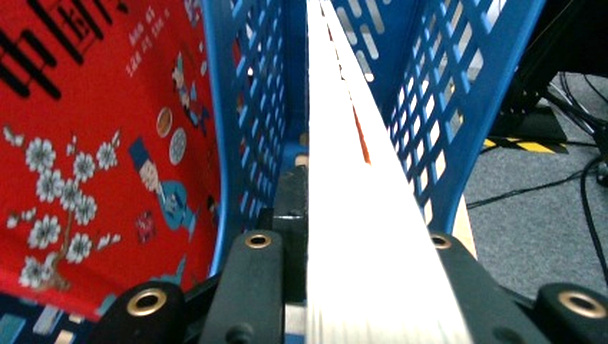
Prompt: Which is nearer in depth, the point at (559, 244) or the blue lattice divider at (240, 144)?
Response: The blue lattice divider at (240, 144)

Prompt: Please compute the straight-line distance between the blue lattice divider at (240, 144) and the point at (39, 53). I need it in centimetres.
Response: 6.5 cm

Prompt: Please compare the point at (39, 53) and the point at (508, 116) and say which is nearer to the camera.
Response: The point at (39, 53)

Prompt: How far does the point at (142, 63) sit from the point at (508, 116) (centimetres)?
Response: 128.8 cm

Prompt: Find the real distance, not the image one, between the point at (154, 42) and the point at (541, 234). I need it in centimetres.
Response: 108.8 cm

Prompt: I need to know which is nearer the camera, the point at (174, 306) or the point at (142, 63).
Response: The point at (174, 306)

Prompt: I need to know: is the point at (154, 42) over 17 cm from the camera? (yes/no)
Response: No

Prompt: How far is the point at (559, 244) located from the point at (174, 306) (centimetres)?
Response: 111.2 cm

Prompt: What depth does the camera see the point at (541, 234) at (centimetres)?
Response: 88.2 cm

